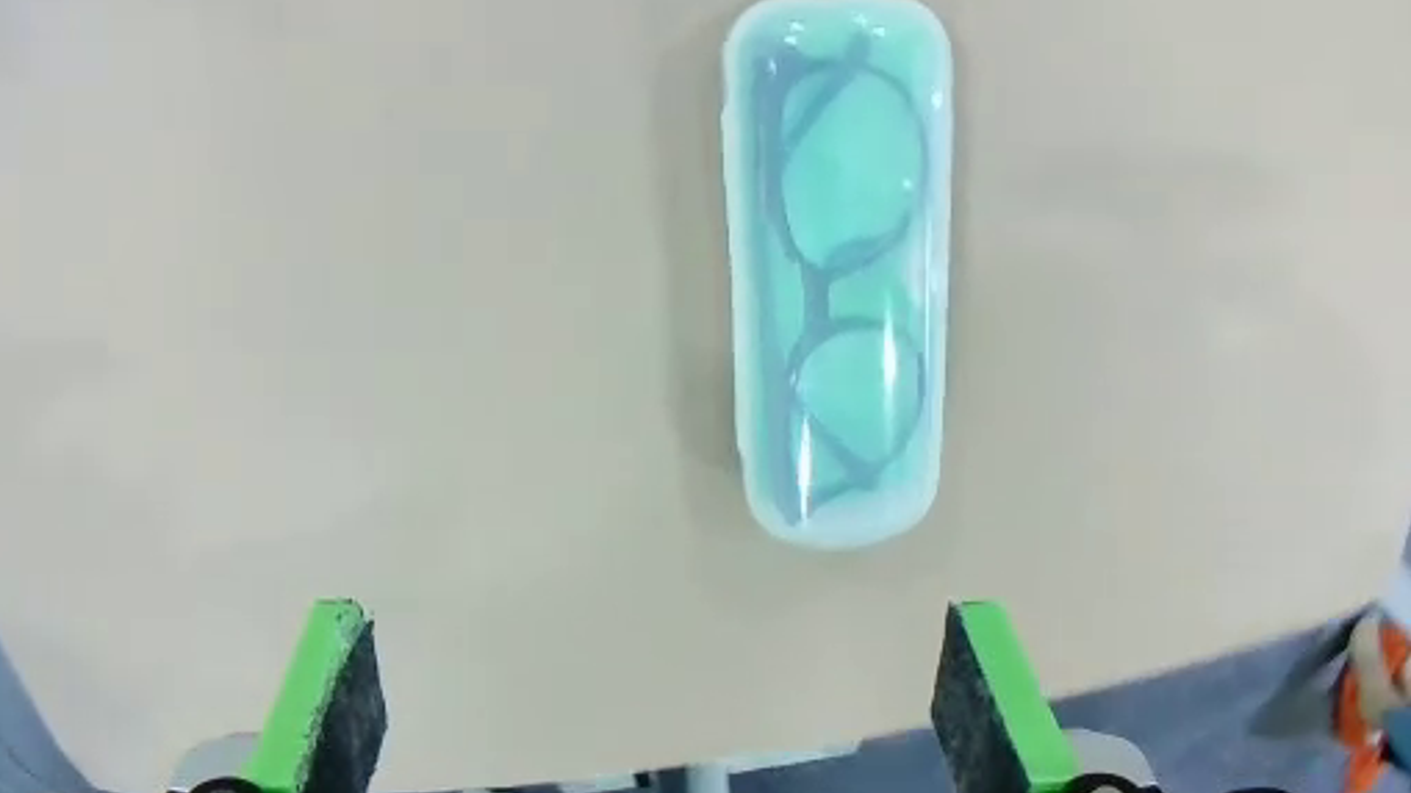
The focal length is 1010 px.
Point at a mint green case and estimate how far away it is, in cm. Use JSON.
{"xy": [835, 76], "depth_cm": 25.2}
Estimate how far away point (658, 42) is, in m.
0.27
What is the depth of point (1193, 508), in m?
0.35
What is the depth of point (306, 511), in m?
0.31
